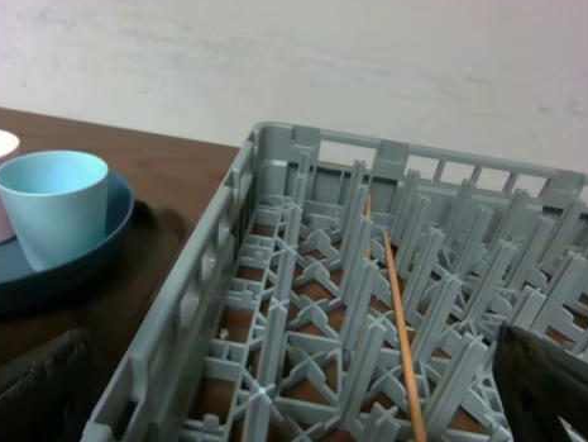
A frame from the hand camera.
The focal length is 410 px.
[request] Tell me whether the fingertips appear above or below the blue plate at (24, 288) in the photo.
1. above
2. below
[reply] 2. below
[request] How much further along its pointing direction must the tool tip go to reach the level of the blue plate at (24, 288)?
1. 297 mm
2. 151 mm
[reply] 2. 151 mm
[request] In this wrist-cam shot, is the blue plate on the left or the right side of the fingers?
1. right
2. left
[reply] 2. left
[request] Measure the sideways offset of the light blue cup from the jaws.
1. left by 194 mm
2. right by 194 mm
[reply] 1. left by 194 mm
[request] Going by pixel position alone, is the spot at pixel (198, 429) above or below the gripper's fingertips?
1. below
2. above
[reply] 1. below
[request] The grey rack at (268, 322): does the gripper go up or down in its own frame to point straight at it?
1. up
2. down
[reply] 2. down
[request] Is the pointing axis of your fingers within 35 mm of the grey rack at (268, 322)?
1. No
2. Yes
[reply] 1. No
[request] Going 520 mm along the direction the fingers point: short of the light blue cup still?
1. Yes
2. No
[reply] 2. No
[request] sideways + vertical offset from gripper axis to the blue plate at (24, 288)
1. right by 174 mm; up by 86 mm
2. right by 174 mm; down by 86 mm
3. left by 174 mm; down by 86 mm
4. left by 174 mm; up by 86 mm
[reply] 3. left by 174 mm; down by 86 mm
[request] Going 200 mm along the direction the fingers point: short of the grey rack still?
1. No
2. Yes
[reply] 1. No
